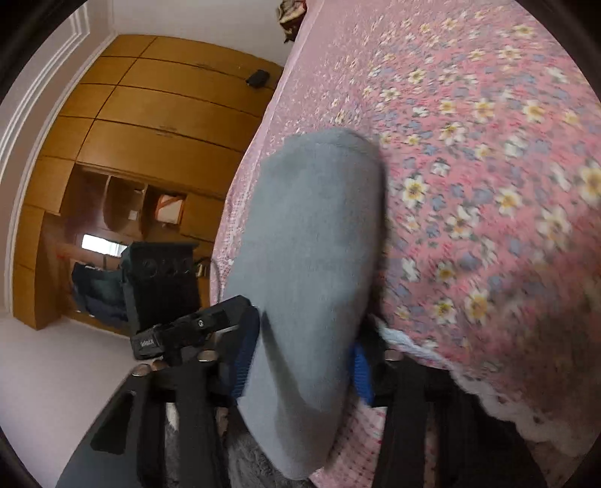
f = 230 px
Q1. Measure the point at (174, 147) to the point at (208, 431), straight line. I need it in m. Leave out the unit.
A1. 1.87

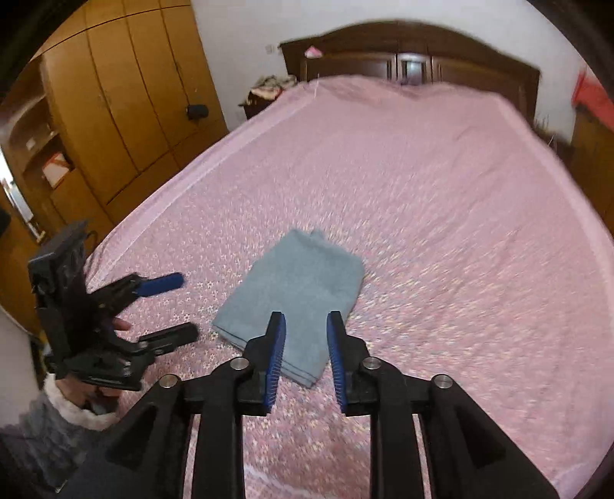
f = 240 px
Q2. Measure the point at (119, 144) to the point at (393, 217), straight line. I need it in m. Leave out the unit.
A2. 1.95

